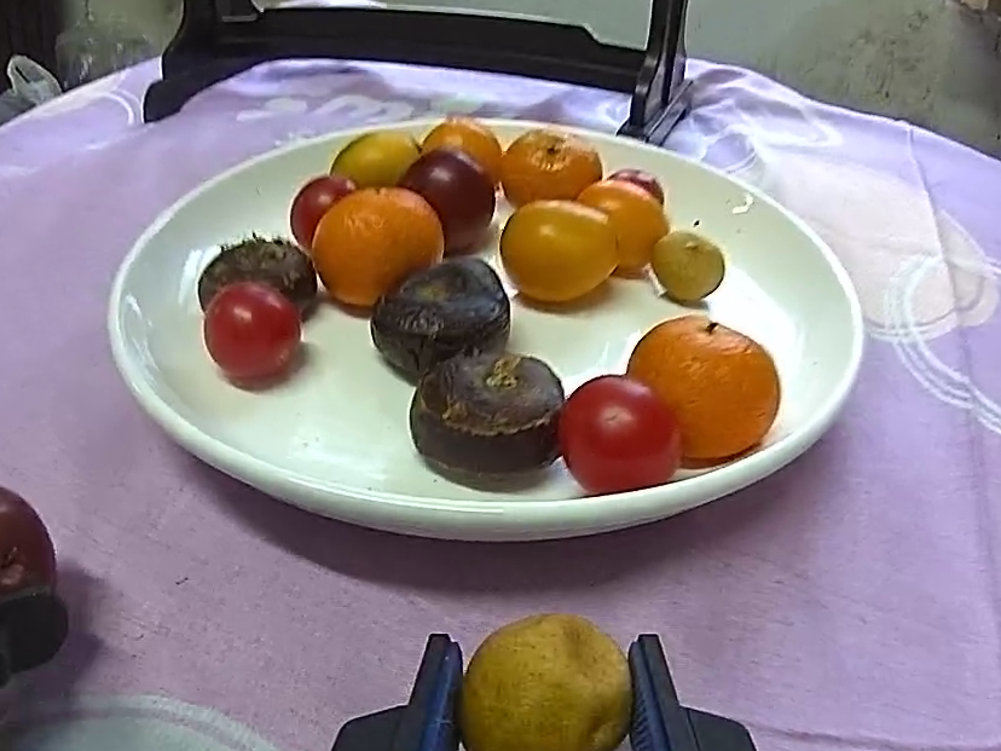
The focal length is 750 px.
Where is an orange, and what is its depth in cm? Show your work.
Position in the image: (376, 237)
Opposite edges: (319, 276), (428, 203)
Span in pixels = √((428 − 319)² + (276 − 203)²) = 131 px
Physical span ≈ 4.4 cm
Distance from the camera = focal length × physical span / span in pixels = 750 × 4.4 / 131 = 25.2 cm
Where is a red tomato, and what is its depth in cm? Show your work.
Position in the image: (618, 428)
Opposite edges: (561, 444), (676, 421)
Span in pixels = √((676 − 561)² + (444 − 421)²) = 117 px
Physical span ≈ 2.8 cm
Distance from the camera = focal length × physical span / span in pixels = 750 × 2.8 / 117 = 17.9 cm
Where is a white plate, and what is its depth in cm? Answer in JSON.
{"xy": [323, 439], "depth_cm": 20.5}
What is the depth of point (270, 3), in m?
1.04
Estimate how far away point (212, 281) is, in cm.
22.9
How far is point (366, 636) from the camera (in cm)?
17.0
